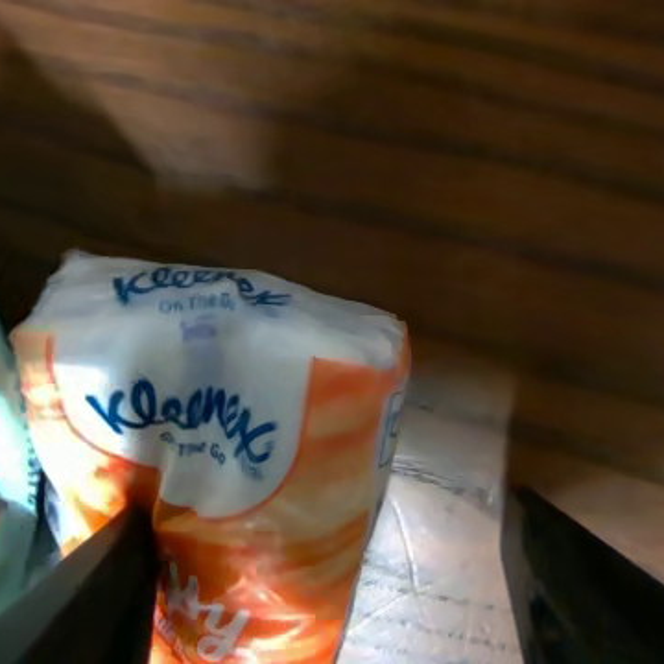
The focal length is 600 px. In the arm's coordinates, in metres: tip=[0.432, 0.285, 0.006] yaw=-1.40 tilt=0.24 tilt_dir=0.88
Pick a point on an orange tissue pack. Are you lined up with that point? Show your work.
Orange tissue pack: at (224, 443)
Where the gripper would land: (308, 549)
Gap right in the image ≈ -0.008 m
Gap up in the image ≈ 0.024 m
Image right, in the arm's axes = (cos(yaw), sin(yaw)) = (cos(-1.40), sin(-1.40)) = (0.170, -0.985)
Image up, in the arm's axes = (-sin(yaw), cos(yaw)) = (0.985, 0.170)
Move = gap right × image right + gap up × image up = -0.008 × (0.170, -0.985) + 0.024 × (0.985, 0.170) = (0.022, 0.012) m
New position = tip + move = (0.432, 0.285) + (0.022, 0.012) = (0.454, 0.297) m
Length of the move = √(0.022² + 0.012²) = 0.025 m
Lined up (within 0.02 m)? 0.025 ≥ 0.02, so no
